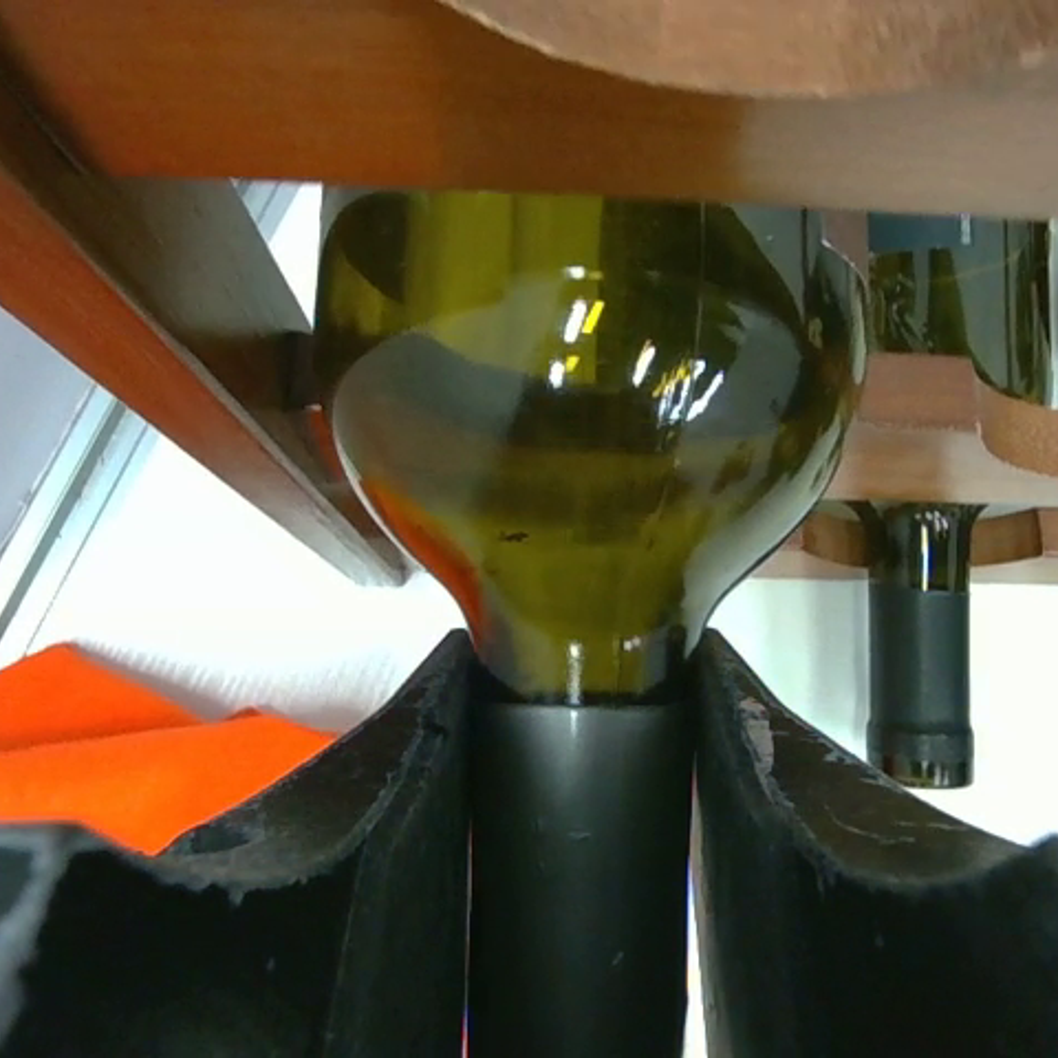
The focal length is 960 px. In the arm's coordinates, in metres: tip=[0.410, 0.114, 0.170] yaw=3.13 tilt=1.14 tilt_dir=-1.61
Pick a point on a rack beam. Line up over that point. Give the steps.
Rack beam: at (973, 133)
Going straight down, the gripper lands at: (586, 651)
Offset right in the picture ≈ 0.029 m
Offset up in the picture ≈ 0.031 m
Picture right, in the arm's axes = (cos(yaw), sin(yaw)) = (cos(3.13), sin(3.13)) = (-1.000, 0.012)
Picture up, in the arm's axes = (-sin(yaw), cos(yaw)) = (-0.012, -1.000)
Move = offset right × picture right + offset up × picture up = 0.029 × (-1.000, 0.012) + 0.031 × (-0.012, -1.000) = (-0.029, -0.031) m
New position = tip + move = (0.410, 0.114) + (-0.029, -0.031) = (0.381, 0.083) m
Length of the move = √((-0.029)² + (-0.031)²) = 0.042 m
Already lined up (within 0.02 m)? 0.042 ≥ 0.02, so no
